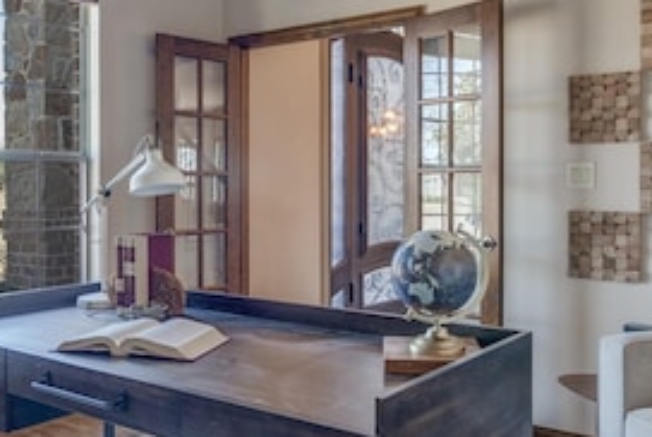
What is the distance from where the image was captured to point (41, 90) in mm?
3732

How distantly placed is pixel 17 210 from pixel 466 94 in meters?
2.30

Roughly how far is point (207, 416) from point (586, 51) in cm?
257

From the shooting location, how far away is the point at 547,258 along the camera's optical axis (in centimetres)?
342

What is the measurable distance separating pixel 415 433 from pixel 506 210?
2.34 meters

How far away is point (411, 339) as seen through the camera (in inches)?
72.0

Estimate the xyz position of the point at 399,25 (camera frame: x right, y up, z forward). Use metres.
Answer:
(0.38, 1.02, 3.84)

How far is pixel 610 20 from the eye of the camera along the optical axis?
322 cm

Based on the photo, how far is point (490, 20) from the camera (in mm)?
3317

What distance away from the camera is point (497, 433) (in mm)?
1648

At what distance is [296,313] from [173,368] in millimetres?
560

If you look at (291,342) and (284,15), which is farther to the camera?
(284,15)

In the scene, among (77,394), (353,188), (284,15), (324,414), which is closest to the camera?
(324,414)

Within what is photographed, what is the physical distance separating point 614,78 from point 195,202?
2.42 m

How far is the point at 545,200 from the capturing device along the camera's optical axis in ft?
11.2

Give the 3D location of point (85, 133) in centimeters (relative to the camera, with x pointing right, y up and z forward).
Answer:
(-130, 46, 389)

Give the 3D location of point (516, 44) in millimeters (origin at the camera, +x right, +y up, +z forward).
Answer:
(903, 830, 3469)

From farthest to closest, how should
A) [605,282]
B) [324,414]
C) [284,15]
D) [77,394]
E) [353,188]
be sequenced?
[353,188]
[284,15]
[605,282]
[77,394]
[324,414]

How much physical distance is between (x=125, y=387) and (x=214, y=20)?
11.0 ft

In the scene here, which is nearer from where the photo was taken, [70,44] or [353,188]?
[70,44]

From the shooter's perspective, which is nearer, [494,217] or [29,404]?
[29,404]

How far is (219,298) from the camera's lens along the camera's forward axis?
7.85 feet

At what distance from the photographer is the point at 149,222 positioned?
4.17 metres
